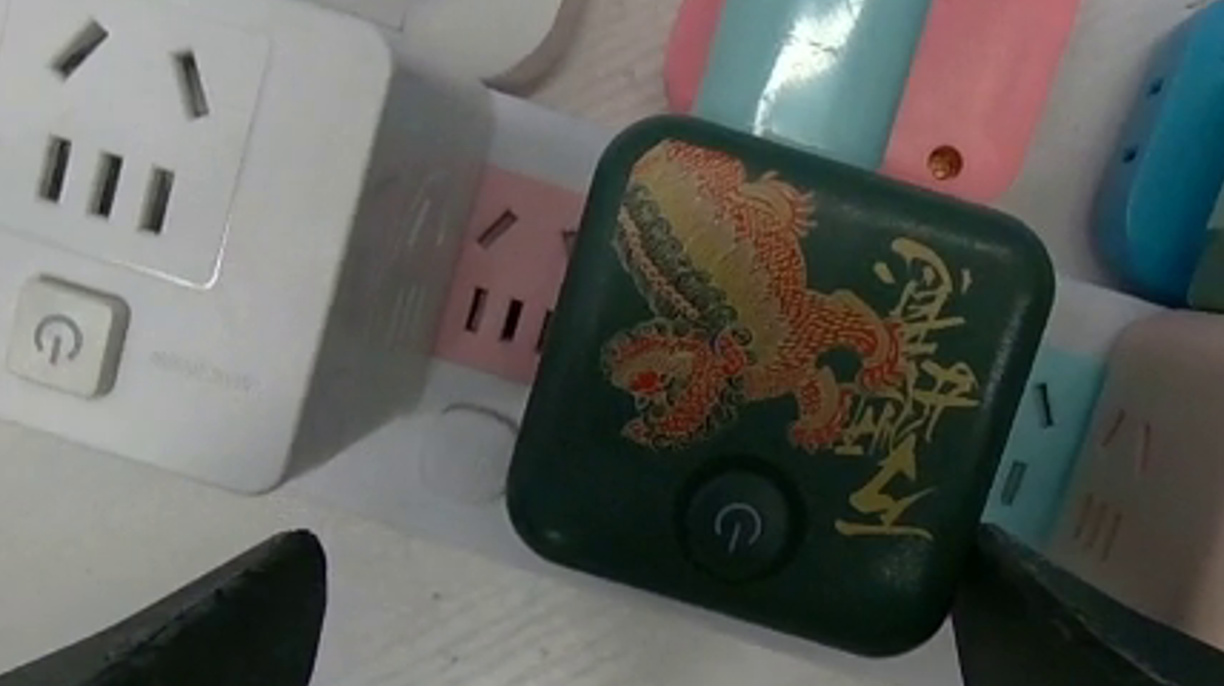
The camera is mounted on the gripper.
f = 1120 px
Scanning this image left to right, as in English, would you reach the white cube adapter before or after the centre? before
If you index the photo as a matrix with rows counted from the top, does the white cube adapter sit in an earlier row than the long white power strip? yes
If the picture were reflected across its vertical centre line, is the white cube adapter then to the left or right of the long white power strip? right
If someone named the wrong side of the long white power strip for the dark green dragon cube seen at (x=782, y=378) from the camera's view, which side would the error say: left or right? left
